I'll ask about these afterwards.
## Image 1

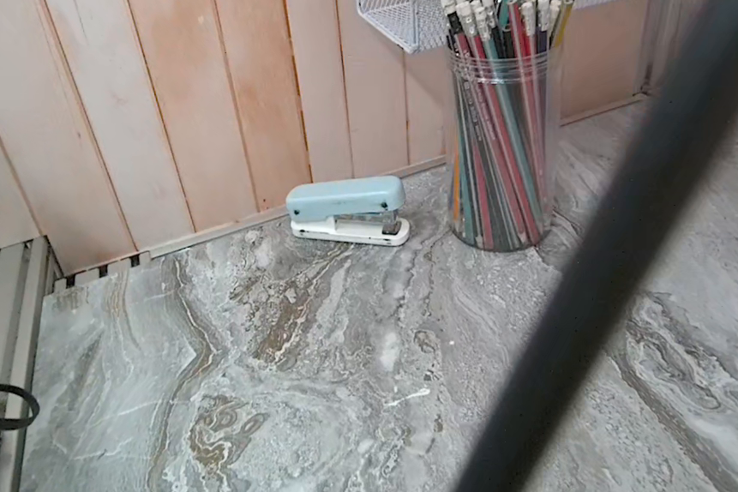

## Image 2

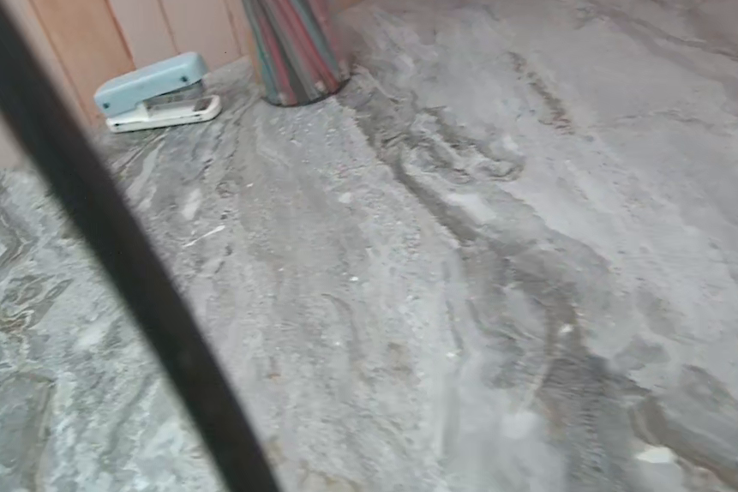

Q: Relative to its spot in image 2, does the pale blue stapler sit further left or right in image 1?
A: right
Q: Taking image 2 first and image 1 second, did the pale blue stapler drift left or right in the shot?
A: right
